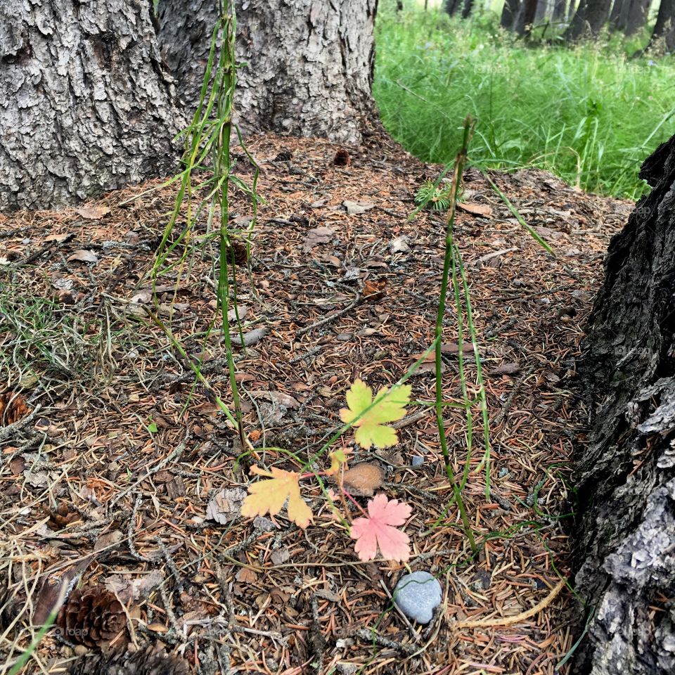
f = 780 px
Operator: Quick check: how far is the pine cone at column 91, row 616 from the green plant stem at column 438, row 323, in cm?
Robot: About 26.4 cm
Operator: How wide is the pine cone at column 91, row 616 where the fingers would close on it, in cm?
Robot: About 3.9 cm
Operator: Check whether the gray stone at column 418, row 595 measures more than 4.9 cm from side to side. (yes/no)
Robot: No
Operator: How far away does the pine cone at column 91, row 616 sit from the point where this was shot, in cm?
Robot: About 45.1 cm
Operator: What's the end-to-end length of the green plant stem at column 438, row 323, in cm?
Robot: About 24.7 cm
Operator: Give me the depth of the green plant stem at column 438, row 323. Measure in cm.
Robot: About 45.5 cm
